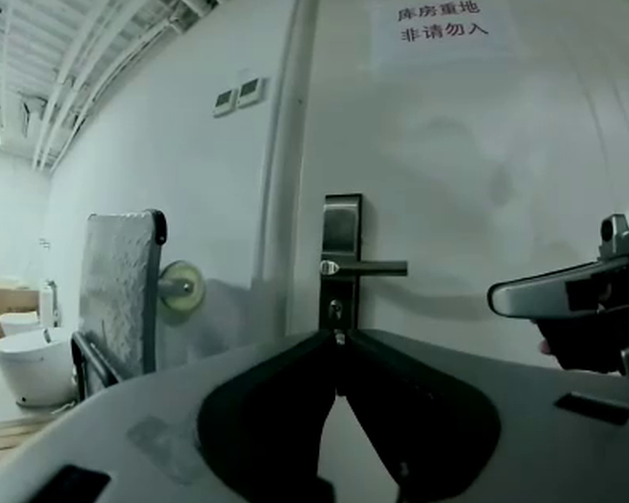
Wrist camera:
Operator: depth of point column 320, row 32
a) 120.8 inches
b) 18.1 inches
c) 64.2 inches
d) 34.1 inches
Robot: b) 18.1 inches
Operator: Point column 185, row 122 is how far from the camera?
a) 29.5 inches
b) 53.2 inches
Robot: a) 29.5 inches
Operator: Point column 123, row 326: less than 15 inches from camera?
a) Yes
b) No
Robot: b) No
